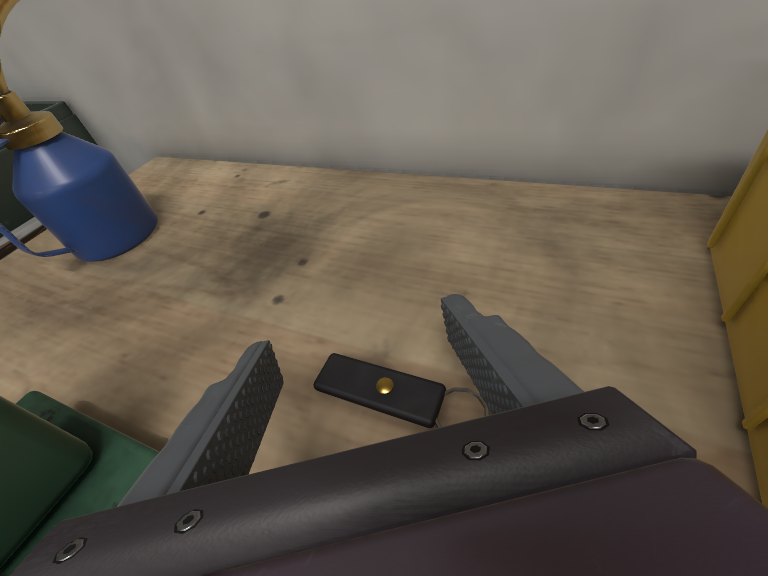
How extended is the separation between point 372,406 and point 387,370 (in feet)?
0.069

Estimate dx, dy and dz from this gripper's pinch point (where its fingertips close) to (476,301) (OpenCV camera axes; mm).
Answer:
(69, -17, 52)

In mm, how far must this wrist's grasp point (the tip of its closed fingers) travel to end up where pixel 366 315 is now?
59

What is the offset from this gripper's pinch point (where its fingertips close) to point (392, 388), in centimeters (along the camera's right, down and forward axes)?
(1.6, 2.6, 1.0)

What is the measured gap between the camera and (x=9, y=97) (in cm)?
26.8

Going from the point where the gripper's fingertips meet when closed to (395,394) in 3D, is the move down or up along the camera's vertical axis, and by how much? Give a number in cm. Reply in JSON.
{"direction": "down", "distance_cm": 2.9}

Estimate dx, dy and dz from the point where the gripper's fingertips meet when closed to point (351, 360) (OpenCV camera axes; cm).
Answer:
(-0.7, 1.5, 2.8)

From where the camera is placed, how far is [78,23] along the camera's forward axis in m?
0.385

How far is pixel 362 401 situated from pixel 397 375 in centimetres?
2.3

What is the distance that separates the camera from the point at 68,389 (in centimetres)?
23.9

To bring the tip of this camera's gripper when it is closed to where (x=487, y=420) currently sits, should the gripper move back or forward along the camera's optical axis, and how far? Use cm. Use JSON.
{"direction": "back", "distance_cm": 11.3}

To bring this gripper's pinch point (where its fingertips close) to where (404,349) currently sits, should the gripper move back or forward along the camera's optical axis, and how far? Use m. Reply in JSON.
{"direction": "forward", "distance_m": 0.035}

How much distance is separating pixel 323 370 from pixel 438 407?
0.067 meters

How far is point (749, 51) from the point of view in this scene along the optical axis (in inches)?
8.33

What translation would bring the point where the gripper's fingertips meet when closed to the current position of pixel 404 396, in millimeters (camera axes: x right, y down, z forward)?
(22, 29, 7)

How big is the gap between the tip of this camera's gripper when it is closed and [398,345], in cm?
4.4

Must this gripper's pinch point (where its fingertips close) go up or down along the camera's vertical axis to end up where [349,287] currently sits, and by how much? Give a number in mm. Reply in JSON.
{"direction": "up", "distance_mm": 26}

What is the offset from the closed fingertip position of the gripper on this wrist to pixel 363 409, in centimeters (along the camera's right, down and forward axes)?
(0.1, 3.8, 1.3)

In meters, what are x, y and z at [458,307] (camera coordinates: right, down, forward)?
(0.032, 0.008, 0.161)

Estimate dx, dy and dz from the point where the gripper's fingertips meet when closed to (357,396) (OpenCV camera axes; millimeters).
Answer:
(-3, 31, 12)
